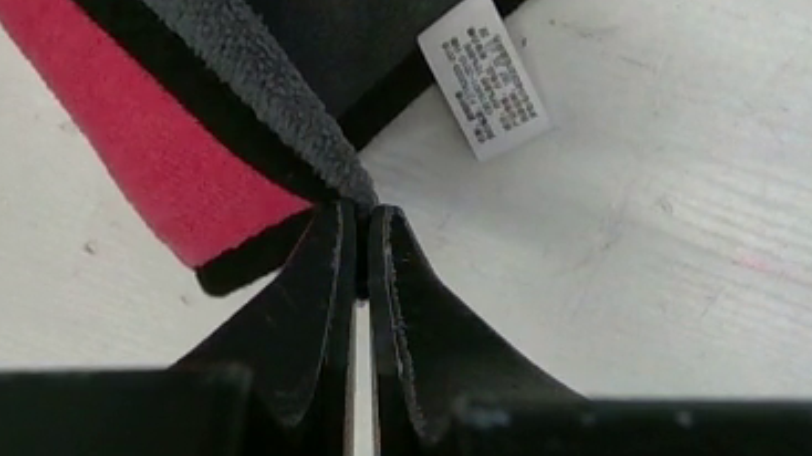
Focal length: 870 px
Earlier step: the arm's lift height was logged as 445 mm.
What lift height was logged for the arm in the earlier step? 445 mm
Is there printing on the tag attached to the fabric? Yes, dark printing
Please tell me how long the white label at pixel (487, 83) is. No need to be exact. around 4 cm
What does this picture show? A black two-fingered gripper is pinching the corner of a folded cloth with pink, grey and black parts on a whitish surface.
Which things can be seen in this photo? Gripper jaws, folded cloth, a tag, a pale surface
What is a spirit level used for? It is used to check whether a surface is perfectly horizontal or vertical.
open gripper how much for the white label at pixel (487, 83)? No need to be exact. around 2 cm
